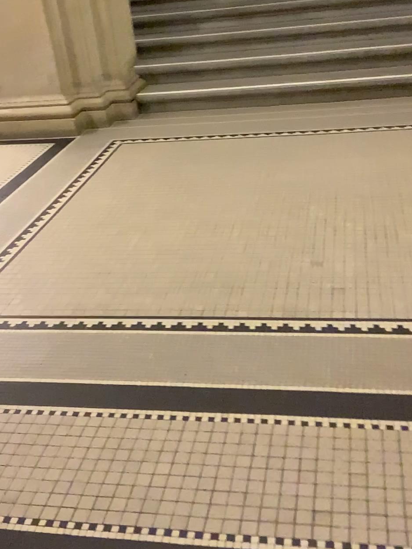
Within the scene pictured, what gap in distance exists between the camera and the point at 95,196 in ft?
12.9

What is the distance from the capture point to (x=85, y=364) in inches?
97.9

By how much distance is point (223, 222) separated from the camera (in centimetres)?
343

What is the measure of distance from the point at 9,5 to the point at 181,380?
3.60 m

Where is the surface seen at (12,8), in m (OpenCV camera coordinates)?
(-1.38, -1.89, 4.82)

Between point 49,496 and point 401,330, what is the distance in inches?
50.2

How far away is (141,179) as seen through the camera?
4.09 m

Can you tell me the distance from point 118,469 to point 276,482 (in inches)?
17.5

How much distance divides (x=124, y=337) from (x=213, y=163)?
1899 mm

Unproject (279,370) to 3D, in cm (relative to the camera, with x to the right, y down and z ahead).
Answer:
(24, 31, 233)

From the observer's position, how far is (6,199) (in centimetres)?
405

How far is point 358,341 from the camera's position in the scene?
243 cm

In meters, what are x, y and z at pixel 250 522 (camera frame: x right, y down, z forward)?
(0.11, 0.61, 1.80)

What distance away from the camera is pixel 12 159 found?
474 cm

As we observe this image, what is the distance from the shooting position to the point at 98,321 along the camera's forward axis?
2723 millimetres

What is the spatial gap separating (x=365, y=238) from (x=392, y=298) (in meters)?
0.51

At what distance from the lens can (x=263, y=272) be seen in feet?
9.63
